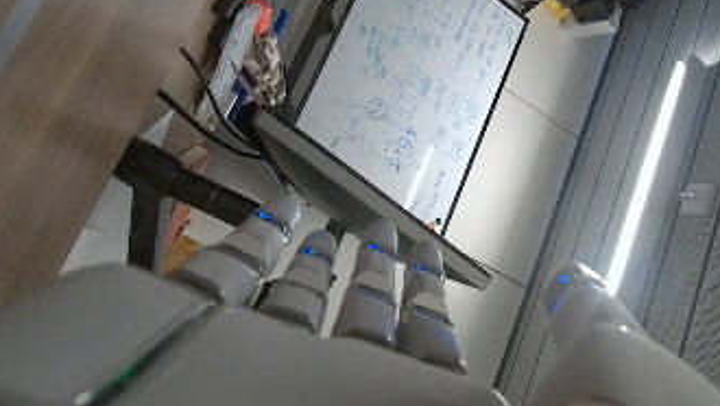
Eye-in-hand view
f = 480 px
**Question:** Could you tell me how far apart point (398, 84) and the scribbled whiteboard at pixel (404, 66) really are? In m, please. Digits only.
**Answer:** 0.08

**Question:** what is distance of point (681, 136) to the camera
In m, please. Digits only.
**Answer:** 1.94

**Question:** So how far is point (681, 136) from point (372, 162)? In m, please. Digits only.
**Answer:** 1.40

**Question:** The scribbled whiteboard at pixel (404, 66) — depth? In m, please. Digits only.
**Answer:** 2.25

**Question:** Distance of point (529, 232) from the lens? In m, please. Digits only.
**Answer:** 2.65

